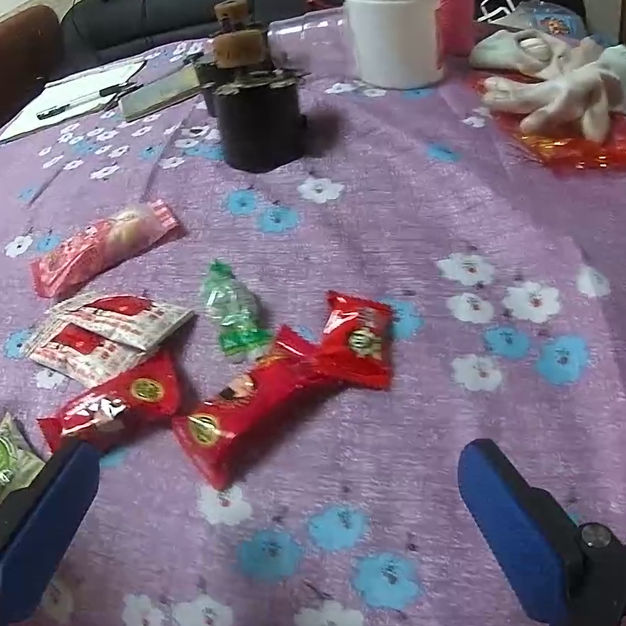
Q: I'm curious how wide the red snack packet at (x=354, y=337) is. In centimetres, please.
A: around 2.8 cm
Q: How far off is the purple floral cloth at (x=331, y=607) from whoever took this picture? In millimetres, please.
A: around 121 mm
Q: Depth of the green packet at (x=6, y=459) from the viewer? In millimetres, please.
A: around 160 mm
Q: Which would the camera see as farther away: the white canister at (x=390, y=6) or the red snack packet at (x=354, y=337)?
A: the white canister
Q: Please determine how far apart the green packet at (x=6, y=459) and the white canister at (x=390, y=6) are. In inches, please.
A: around 15.8 in
